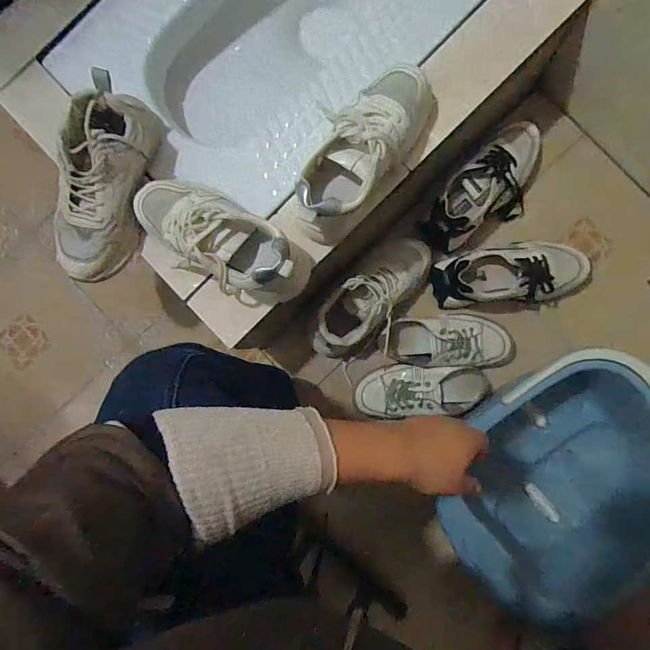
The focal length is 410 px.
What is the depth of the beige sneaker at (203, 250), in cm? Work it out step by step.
Edge pixels: (136, 194), (301, 287)
True span across the view ≈ 25.4 cm
Span in the image = √((301 − 136)² + (287 − 194)²) = 189 px
Depth = focal length × true span ÷ span in the image = 410 × 25.4 ÷ 189 = 55.1 cm
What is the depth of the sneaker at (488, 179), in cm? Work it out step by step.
Edge pixels: (425, 240), (540, 131)
True span across the view ≈ 28.1 cm
Span in the image = √((540 − 425)² + (240 − 131)²) = 158 px
Depth = focal length × true span ÷ span in the image = 410 × 28.1 ÷ 158 = 72.9 cm
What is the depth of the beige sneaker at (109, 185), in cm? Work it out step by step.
Edge pixels: (109, 73), (70, 277)
True span across the view ≈ 28.0 cm
Span in the image = √((109 − 70)² + (277 − 73)²) = 208 px
Depth = focal length × true span ÷ span in the image = 410 × 28.0 ÷ 208 = 55.2 cm
